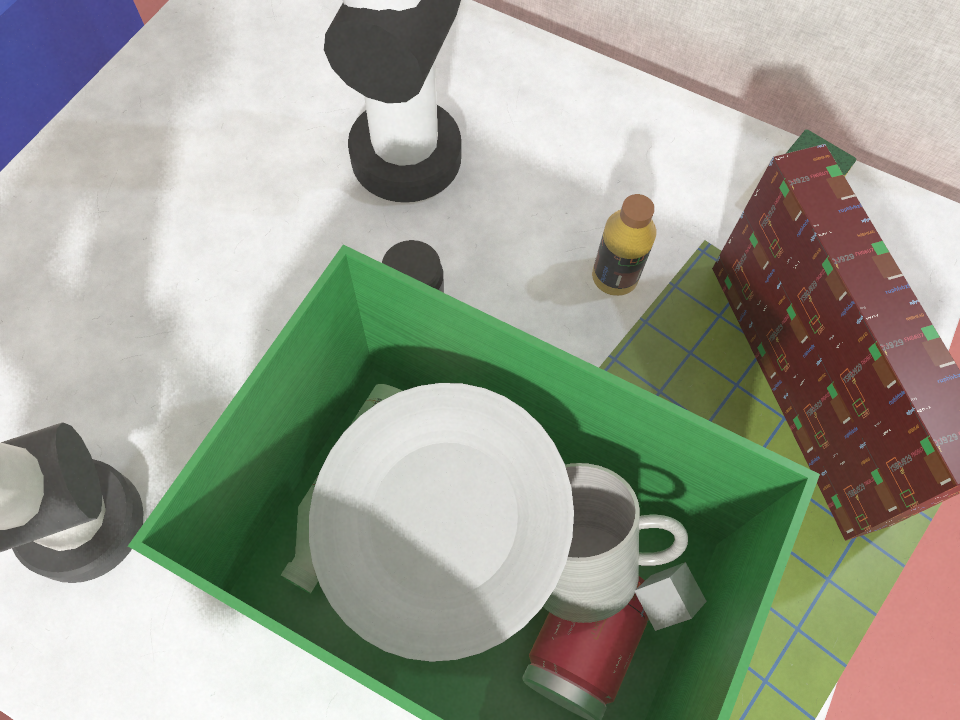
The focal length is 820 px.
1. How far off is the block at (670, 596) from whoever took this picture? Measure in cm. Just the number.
62.8
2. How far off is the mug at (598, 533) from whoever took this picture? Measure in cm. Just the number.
68.8
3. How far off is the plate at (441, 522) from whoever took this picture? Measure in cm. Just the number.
61.6
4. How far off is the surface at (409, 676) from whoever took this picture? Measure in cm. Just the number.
70.0
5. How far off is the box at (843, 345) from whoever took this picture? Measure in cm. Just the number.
67.9
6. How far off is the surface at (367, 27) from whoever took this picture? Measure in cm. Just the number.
69.5
